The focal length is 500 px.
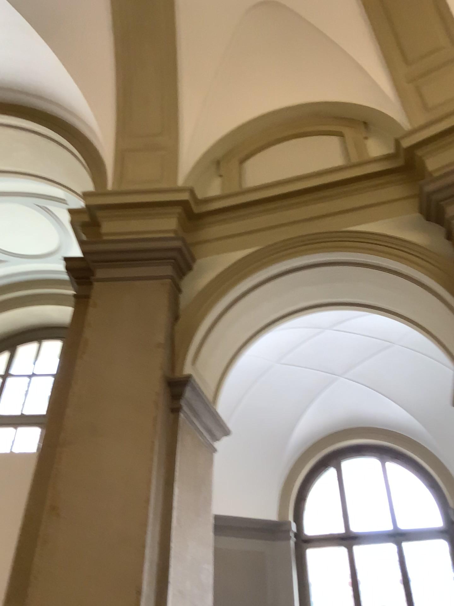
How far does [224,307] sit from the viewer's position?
11.8ft

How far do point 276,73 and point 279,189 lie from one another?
1.25 m

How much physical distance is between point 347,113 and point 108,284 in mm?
2369

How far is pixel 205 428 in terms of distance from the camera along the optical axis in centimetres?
339

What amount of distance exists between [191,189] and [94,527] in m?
2.63

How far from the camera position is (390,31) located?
155 inches

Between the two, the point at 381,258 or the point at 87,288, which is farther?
the point at 87,288

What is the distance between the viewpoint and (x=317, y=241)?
11.5ft

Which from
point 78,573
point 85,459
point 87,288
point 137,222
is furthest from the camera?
point 137,222

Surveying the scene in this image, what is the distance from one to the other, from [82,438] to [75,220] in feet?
6.08

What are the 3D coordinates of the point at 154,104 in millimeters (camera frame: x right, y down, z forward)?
(-637, -1692, 4320)

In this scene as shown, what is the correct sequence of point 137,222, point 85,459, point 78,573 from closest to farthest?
1. point 78,573
2. point 85,459
3. point 137,222

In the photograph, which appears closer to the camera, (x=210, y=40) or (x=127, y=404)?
(x=127, y=404)

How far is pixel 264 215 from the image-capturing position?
149 inches

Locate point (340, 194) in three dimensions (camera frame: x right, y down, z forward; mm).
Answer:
(824, -786, 3686)

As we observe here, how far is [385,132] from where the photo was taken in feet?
12.7

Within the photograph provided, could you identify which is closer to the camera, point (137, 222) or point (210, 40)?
point (137, 222)

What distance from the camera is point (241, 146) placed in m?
4.41

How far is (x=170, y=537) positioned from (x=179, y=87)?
351cm

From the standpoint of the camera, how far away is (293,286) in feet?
12.2

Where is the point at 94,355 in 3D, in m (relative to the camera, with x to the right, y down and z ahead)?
(-0.83, 0.33, 3.13)

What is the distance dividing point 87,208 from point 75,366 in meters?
1.40

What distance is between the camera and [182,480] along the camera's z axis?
118 inches
